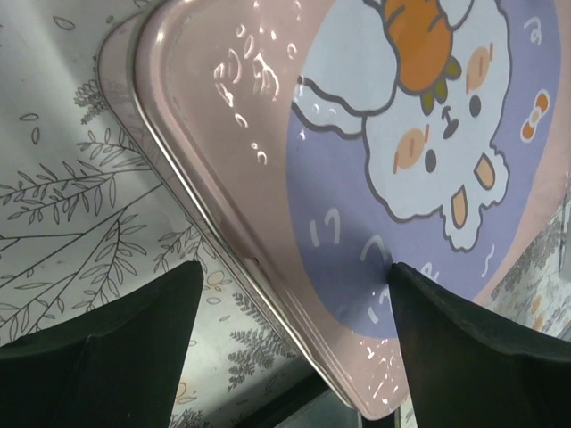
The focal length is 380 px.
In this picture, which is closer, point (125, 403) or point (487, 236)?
point (125, 403)

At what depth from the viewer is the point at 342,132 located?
0.119 meters

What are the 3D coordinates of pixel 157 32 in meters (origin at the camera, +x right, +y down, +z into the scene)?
(-0.028, -0.040, 0.085)

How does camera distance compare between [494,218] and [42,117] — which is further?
[494,218]

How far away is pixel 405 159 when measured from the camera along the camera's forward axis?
0.449 feet

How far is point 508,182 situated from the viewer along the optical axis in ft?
0.575

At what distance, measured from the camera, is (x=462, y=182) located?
15.8 cm

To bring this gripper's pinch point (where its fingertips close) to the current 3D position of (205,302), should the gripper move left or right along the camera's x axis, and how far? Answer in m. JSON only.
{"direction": "left", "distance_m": 0.040}

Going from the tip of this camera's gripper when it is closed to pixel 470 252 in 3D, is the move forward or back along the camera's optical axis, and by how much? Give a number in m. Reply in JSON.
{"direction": "forward", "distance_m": 0.026}

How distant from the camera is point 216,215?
0.346ft

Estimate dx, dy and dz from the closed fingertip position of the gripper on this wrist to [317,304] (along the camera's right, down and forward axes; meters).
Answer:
(0.007, 0.011, -0.019)

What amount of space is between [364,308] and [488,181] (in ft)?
0.269

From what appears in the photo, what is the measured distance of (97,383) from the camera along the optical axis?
0.240ft

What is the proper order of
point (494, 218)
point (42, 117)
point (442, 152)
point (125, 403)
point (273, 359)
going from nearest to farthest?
point (125, 403)
point (42, 117)
point (442, 152)
point (494, 218)
point (273, 359)

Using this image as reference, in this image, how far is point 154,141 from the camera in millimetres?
96

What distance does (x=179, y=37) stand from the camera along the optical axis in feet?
0.283

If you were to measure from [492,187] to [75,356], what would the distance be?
17.0 centimetres

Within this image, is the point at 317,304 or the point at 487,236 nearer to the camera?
the point at 317,304

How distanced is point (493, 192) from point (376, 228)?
0.072 m

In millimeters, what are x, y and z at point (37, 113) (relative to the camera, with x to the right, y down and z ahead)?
(-76, -31, 120)

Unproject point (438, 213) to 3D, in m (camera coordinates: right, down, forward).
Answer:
(0.063, 0.000, 0.155)

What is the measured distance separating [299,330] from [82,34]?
0.383ft

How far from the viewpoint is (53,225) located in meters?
0.130

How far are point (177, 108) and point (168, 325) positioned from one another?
0.200ft

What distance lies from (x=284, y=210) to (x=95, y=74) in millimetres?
75

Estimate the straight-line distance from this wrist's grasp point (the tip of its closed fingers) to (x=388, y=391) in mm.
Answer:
75

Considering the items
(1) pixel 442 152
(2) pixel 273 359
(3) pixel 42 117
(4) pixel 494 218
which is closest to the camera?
(3) pixel 42 117
